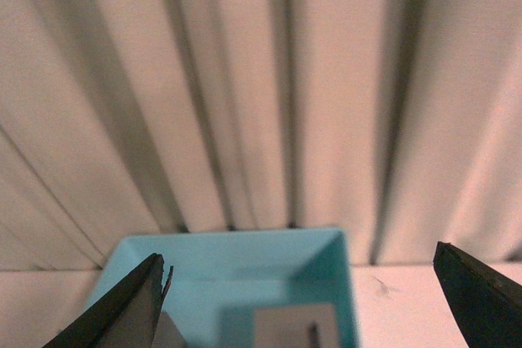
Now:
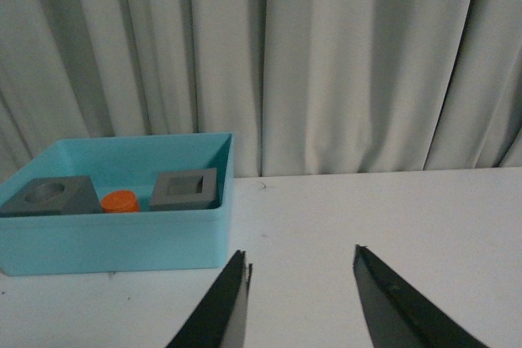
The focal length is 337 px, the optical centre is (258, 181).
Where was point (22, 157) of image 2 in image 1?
[84, 248]
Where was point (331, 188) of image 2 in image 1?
hidden
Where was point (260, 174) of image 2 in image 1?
[372, 262]
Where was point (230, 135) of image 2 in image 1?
[340, 232]
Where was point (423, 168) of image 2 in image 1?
out of view
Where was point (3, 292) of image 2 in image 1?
out of view
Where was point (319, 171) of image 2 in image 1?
hidden
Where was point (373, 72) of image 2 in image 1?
out of view
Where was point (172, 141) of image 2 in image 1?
[261, 239]
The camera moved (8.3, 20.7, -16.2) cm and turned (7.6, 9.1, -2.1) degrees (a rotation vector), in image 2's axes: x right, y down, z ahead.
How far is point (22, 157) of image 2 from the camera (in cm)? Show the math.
Same point in image 1: (84, 248)
Lens distortion: small
Corrected for the turn = (84, 248) rotated by (-7.6, -9.1, 2.1) degrees = (-3, 298)
Shift in y = 298 - 157 = 141 px
Pixels from centre = 298 - 181 = 117 px
Depth = (focal length * move down - pixels from centre * move ahead) / shift = (337 * 20.7 - 117 * (-16.2)) / 141 = (6975.9 - (-1895.4)) / 141 = 8871.3 / 141 = 62.9 cm
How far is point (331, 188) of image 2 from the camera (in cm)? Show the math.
Same point in image 1: hidden, so can't triangulate
Depth ≈ 62.2 cm
